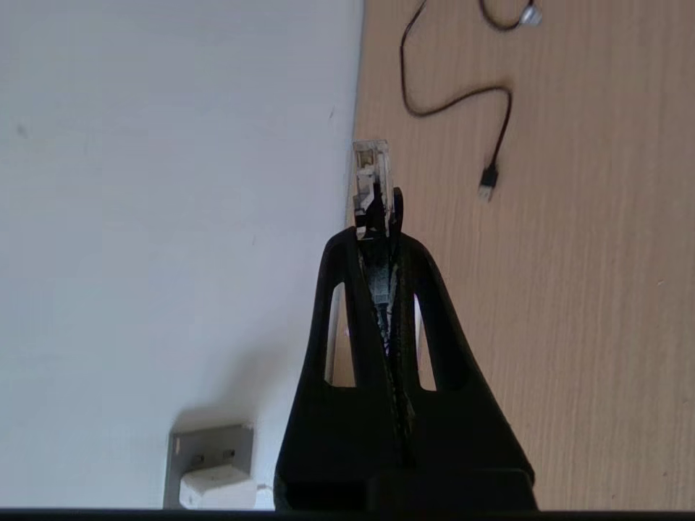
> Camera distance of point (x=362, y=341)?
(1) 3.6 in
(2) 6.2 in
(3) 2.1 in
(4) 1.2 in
(1)
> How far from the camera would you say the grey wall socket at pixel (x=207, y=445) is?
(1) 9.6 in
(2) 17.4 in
(2)
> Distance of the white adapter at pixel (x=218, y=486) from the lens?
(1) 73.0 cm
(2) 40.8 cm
(2)
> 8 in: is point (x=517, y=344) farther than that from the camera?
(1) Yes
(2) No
(1)
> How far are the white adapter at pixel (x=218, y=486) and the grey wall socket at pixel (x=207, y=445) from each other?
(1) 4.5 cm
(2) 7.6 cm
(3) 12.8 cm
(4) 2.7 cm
(1)
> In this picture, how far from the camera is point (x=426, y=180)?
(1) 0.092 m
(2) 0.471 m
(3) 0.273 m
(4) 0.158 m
(2)
